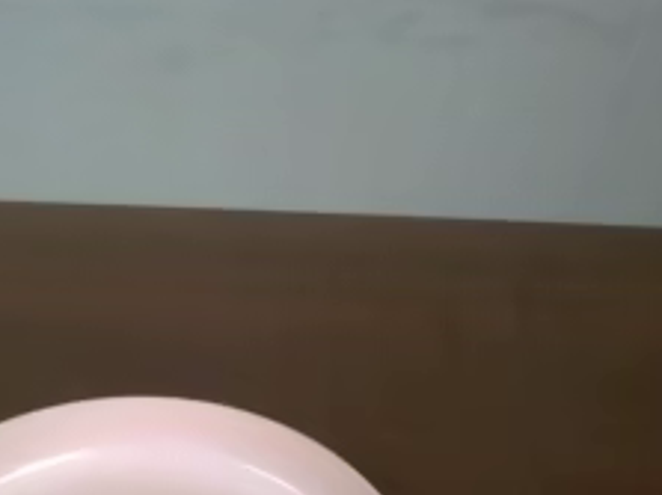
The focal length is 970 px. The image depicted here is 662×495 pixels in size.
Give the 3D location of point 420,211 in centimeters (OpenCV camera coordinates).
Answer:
(5.1, -2.0, 58.7)

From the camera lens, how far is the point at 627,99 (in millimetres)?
555

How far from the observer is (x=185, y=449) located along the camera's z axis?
338mm

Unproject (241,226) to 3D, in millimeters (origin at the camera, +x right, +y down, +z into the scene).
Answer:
(-55, -12, 577)

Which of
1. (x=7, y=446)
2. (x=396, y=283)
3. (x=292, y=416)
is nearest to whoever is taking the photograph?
(x=7, y=446)

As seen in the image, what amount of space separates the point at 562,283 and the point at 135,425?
0.273 metres

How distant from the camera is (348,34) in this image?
21.21 inches

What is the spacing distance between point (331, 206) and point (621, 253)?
167mm

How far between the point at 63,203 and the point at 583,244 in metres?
0.309

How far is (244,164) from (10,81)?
0.472ft

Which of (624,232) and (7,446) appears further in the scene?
(624,232)

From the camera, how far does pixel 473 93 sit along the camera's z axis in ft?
1.815

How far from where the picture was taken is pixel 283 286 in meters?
0.513

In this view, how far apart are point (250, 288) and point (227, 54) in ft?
0.441

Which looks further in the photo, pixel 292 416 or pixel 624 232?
pixel 624 232

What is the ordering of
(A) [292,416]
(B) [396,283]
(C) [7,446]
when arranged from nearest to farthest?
(C) [7,446] → (A) [292,416] → (B) [396,283]

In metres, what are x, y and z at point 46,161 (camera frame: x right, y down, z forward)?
(-0.172, -0.052, 0.567)

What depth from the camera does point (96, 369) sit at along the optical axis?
0.430 metres

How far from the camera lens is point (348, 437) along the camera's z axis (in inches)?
15.58

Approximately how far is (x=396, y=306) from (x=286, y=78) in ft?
0.481

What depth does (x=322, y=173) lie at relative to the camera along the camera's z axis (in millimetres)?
572

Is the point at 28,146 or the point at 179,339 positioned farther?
the point at 28,146

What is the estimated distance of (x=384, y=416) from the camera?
0.411 m
